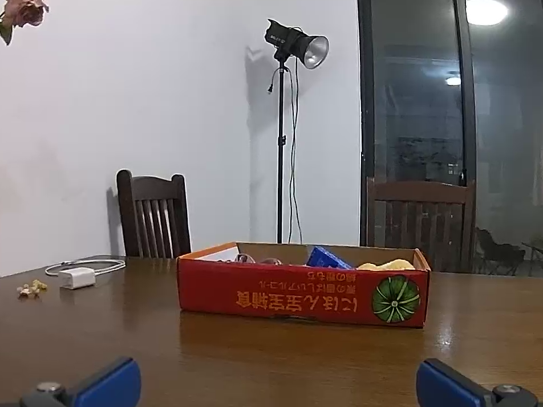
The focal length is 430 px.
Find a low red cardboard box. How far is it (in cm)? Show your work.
Location: (214, 284)
Edge pixels: (177, 277), (428, 288)
Size in the image = √((428 - 177)² + (288 - 277)²) = 251 px
Physical size ≈ 32.1 cm
Depth = focal length · physical size / size in the image = 430 · 32.1 / 251 = 55.0 cm
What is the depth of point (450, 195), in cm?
138.9
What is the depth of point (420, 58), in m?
2.083
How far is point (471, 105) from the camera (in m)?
2.000
